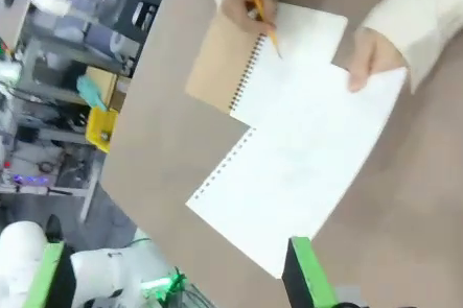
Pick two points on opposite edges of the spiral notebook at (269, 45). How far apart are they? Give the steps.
Physical span ~ 20.6 cm
Endpoints: (239, 119), (286, 4)
Apparent span = sqrt((286 - 239)**2 + (119 - 4)**2) = 124 px
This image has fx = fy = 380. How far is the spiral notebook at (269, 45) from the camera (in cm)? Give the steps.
Depth = focal length * physical span / apparent span = 380 * 20.6 / 124 = 63.1 cm
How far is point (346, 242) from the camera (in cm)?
46.7
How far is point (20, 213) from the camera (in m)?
3.35
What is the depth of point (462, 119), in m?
0.38
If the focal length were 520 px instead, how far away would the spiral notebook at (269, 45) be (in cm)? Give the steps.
Depth = focal length * physical span / apparent span = 520 * 20.6 / 124 = 86.4 cm
